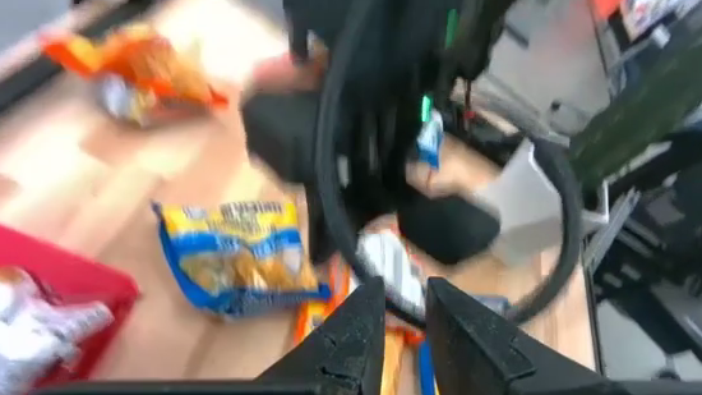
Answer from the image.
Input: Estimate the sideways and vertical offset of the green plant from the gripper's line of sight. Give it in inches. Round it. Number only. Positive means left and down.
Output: (-11, -1)
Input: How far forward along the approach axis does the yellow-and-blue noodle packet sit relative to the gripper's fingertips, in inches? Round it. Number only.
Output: 9
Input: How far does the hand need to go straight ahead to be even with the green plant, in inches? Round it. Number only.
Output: 14
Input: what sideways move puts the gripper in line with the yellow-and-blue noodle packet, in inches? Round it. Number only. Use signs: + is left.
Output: 5
